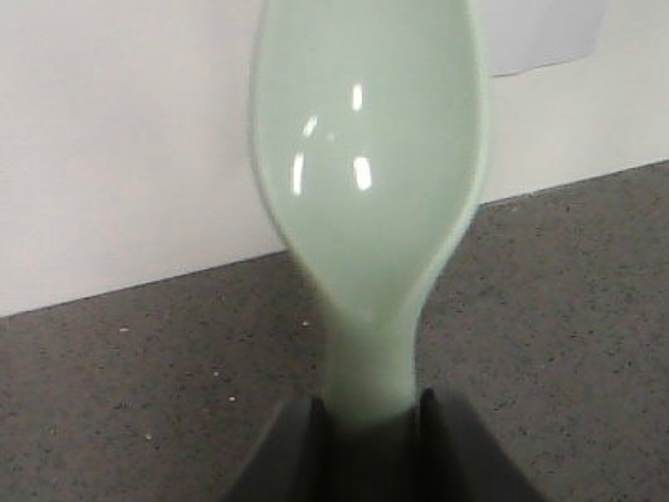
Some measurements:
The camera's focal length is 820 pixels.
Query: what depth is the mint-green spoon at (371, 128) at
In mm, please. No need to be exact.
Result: 130 mm
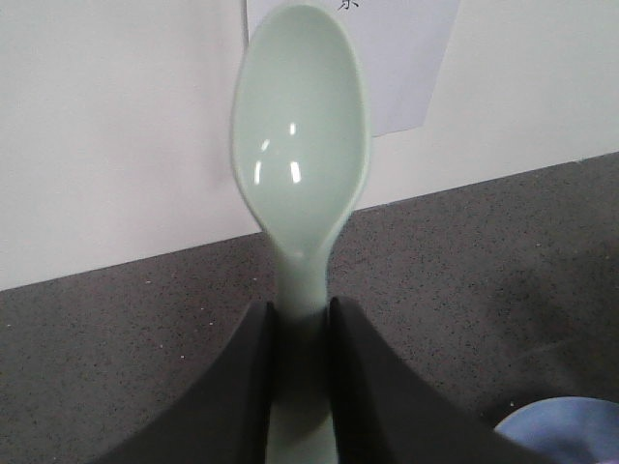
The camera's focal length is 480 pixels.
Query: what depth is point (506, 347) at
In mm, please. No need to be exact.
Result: 468 mm
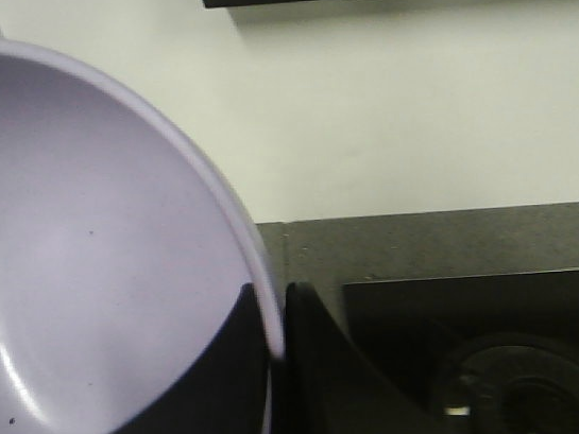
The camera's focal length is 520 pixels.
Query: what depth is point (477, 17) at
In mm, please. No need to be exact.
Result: 490 mm
